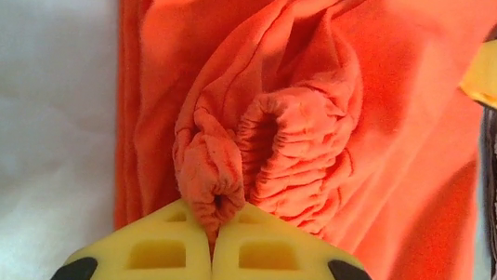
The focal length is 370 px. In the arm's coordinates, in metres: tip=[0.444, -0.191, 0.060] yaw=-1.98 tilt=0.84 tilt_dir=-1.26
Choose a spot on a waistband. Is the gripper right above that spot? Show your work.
Waistband: at (299, 140)
Spot straight below the gripper: (156, 199)
Offset right in the image ~ 0.022 m
Offset up in the image ~ 0.019 m
Image right, in the arm's axes = (cos(yaw), sin(yaw)) = (cos(-1.98), sin(-1.98)) = (-0.398, -0.917)
Image up, in the arm's axes = (-sin(yaw), cos(yaw)) = (0.917, -0.398)
Move = offset right * image right + offset up * image up = 0.022 * (-0.398, -0.917) + 0.019 * (0.917, -0.398) = (0.009, -0.028) m
Target = tip + move = (0.444, -0.191) + (0.009, -0.028) = (0.453, -0.219) m
Distance to move = sqrt(0.009**2 + (-0.028)**2) = 0.029 m
Lined up (within 0.02 m)? 0.029 >= 0.02, so no
